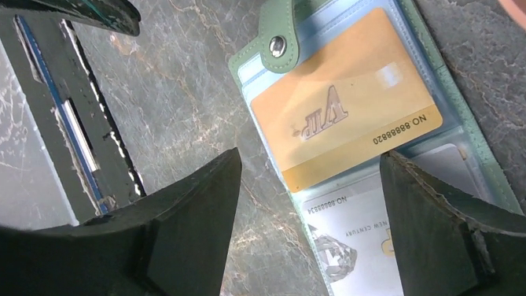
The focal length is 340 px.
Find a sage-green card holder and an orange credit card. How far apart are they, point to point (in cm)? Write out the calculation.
Sage-green card holder: at (307, 18), depth ≈ 15.9 cm
Orange credit card: at (348, 106), depth ≈ 15.2 cm
Offset across the image ≈ 4.5 cm
Depth offset = 15.9 - 15.2 = 0.7 cm
Total distance = √(offset across the image² + depth offset²) = √(4.5² + 0.7²) = 4.6 cm
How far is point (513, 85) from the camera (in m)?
0.13
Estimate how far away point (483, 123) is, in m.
0.14
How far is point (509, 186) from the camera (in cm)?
13.5
